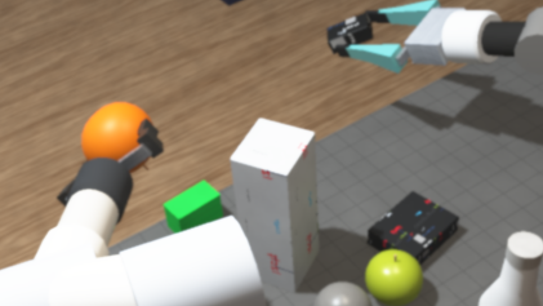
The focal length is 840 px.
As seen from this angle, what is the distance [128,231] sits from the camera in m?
1.946

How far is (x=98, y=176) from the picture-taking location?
802 mm

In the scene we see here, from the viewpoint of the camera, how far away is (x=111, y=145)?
871mm

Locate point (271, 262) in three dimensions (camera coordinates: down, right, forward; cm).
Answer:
(13.0, 0.0, 100.2)

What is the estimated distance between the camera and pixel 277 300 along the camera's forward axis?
101.5 centimetres

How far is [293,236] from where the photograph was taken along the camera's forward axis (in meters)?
0.960

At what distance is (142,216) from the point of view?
198.0 cm

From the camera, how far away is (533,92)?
127.0 centimetres

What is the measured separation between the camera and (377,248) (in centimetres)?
106.1

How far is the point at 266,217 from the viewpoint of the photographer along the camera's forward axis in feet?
3.116
